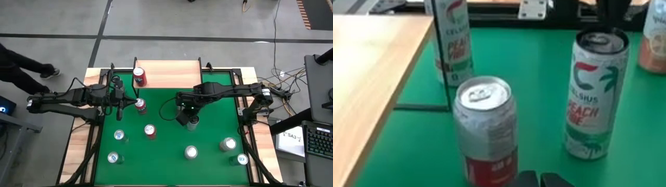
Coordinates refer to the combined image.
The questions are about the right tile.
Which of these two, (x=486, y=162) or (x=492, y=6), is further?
(x=492, y=6)

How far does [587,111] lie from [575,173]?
0.082 metres

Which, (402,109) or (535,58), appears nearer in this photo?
(402,109)

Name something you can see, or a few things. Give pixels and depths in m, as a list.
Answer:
- tall white can (598, 93): 0.399 m

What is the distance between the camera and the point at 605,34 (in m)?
0.399

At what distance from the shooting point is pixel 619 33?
15.71 inches

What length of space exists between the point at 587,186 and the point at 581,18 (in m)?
0.385

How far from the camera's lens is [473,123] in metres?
0.374

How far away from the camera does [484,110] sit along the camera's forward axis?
1.210ft

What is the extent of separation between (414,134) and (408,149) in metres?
0.029

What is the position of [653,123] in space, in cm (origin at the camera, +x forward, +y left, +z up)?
(51.4, -20.8, -4.1)

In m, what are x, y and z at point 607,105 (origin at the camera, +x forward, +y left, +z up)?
(0.412, -0.116, -0.014)

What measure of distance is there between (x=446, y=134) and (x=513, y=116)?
0.161 metres

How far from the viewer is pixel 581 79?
1.313ft

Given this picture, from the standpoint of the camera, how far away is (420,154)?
1.620 feet

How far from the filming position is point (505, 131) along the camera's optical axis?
1.262 feet

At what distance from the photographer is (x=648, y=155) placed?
0.469 metres
